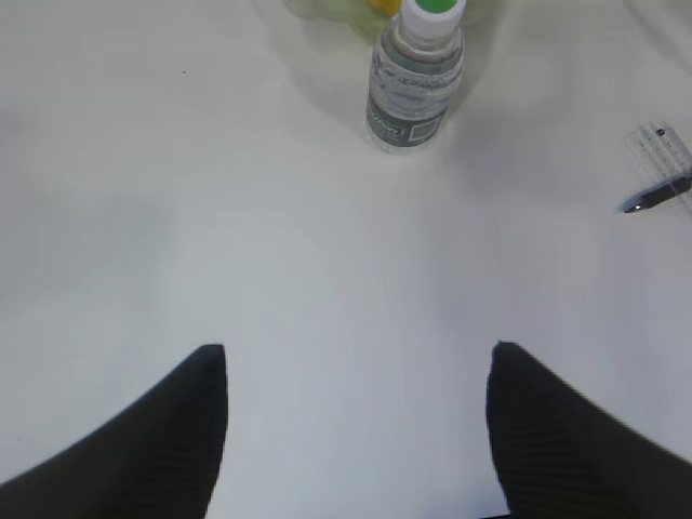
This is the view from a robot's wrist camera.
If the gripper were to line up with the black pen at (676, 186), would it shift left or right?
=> Right.
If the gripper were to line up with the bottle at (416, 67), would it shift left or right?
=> Right.
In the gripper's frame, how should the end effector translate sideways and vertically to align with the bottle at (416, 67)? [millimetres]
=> 37 millimetres to the right / 56 millimetres up.
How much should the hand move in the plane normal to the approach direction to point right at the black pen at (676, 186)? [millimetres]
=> 260 millimetres to the right / 40 millimetres down.
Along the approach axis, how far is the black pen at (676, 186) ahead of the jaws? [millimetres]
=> About 320 millimetres.
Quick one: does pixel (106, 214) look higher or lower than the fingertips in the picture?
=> Higher.
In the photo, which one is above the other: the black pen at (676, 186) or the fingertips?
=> The black pen at (676, 186).
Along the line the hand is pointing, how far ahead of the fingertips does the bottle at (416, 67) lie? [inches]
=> About 9.0 inches.
